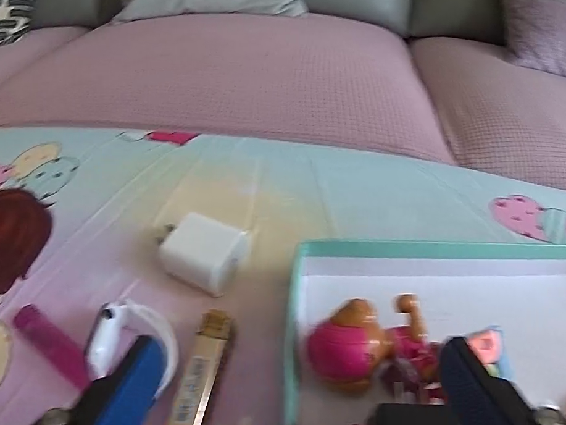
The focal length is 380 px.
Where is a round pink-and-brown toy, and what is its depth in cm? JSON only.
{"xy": [350, 350], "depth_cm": 16.7}
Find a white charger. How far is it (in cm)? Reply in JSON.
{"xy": [204, 260], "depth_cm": 21.9}
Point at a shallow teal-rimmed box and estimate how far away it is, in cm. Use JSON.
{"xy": [473, 248], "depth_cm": 22.6}
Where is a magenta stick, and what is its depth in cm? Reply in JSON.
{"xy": [50, 350], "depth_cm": 18.4}
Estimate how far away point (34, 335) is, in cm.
18.8
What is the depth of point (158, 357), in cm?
10.6
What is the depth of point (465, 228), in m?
0.277
